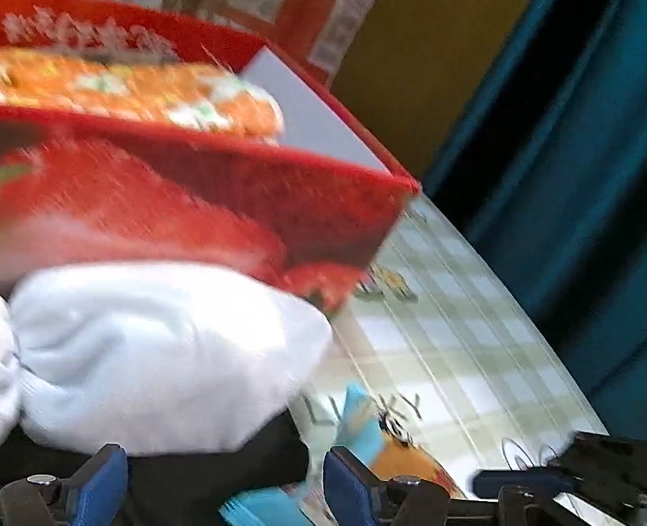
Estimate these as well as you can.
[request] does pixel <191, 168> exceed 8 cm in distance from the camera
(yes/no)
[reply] yes
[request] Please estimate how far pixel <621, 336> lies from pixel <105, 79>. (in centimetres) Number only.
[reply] 58.2
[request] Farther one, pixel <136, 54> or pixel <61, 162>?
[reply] pixel <136, 54>
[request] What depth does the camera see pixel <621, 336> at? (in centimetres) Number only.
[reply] 54.2
